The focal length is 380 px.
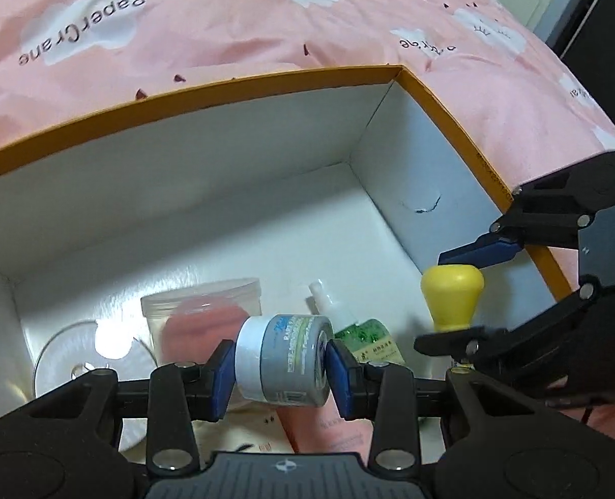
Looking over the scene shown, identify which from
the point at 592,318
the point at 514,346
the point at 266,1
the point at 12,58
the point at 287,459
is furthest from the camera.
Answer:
the point at 266,1

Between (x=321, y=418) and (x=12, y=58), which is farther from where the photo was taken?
(x=12, y=58)

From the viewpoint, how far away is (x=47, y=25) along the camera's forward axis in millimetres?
322

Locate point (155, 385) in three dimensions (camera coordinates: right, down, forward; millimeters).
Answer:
(-38, 34, 85)

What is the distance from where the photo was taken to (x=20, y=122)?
0.24m

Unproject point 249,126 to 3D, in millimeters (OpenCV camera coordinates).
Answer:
(-35, -75, 219)

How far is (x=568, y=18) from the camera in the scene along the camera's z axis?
1422 mm

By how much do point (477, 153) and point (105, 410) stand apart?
0.24 metres

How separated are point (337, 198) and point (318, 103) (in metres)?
0.09

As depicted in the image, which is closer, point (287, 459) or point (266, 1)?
point (287, 459)

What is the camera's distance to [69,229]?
19.7 centimetres

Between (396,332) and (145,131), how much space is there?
0.22 meters

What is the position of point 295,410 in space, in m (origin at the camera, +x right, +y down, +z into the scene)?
(-0.006, 0.087, 0.193)

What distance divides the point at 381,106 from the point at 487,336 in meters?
0.19

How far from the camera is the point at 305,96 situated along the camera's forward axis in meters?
0.22

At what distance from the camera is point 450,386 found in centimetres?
8.9

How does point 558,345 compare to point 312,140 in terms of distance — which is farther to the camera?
point 312,140

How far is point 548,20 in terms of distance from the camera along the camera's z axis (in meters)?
1.52

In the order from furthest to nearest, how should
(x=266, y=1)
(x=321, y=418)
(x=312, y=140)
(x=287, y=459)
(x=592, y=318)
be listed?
(x=266, y=1) → (x=312, y=140) → (x=321, y=418) → (x=592, y=318) → (x=287, y=459)

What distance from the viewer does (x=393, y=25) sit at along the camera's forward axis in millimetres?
577

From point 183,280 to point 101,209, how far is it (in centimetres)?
7.1

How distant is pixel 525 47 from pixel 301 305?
35.90 inches

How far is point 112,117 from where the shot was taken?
0.15 metres
